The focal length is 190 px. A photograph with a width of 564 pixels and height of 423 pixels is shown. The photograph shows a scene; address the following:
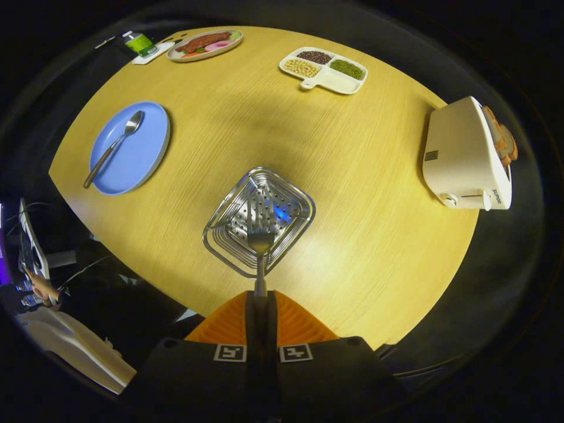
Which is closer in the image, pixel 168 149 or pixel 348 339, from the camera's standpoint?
pixel 348 339

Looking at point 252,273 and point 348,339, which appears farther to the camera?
point 252,273

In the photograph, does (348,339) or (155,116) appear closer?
(348,339)

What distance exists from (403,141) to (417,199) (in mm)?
117

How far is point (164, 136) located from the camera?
24.0cm

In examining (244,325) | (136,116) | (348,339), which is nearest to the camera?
(348,339)

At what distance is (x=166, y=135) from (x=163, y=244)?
0.666ft

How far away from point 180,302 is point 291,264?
0.209 meters

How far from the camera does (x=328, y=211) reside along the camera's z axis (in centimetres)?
26.4

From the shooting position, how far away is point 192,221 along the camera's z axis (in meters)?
0.265

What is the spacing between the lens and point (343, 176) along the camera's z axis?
0.871ft

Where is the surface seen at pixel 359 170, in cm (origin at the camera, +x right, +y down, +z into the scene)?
(11.6, -7.0, 26.5)

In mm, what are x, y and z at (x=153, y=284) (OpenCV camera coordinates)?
(-227, 148, 265)

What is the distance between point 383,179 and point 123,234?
461mm

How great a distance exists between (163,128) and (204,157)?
0.109 metres

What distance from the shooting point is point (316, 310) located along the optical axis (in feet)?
0.858

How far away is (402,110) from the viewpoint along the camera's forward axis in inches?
10.65

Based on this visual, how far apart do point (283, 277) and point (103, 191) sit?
1.198ft

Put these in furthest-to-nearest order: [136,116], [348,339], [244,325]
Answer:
[136,116] > [244,325] > [348,339]

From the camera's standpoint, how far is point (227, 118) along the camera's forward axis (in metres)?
0.270

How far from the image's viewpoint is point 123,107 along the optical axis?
10.44 inches

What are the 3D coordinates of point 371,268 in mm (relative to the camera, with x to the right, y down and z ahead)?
(139, 97, 262)

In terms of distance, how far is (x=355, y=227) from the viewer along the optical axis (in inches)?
10.37
